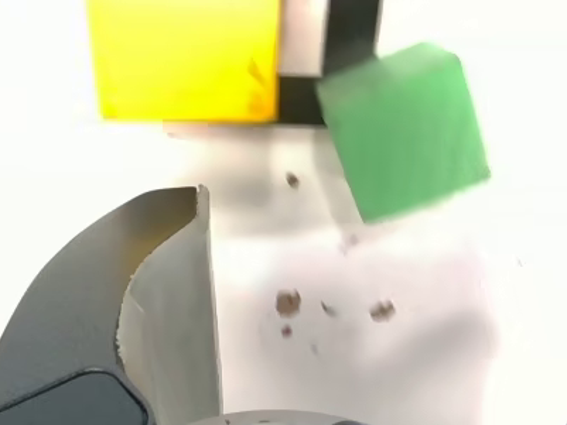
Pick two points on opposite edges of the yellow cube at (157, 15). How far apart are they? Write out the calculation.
Real size ≈ 4.1 cm
Edges: (86, 15), (283, 15)
Apparent size = 283 - 86 = 197 px
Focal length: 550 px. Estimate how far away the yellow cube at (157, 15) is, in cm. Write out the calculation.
Distance from the camera = focal length · real size / apparent size = 550 · 4.1 / 197 = 11.4 cm
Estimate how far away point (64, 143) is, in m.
0.214
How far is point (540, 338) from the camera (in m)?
0.232
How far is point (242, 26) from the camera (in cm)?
11.3
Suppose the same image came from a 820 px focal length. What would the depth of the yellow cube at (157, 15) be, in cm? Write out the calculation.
Distance from the camera = focal length · real size / apparent size = 820 · 4.1 / 197 = 17.1 cm
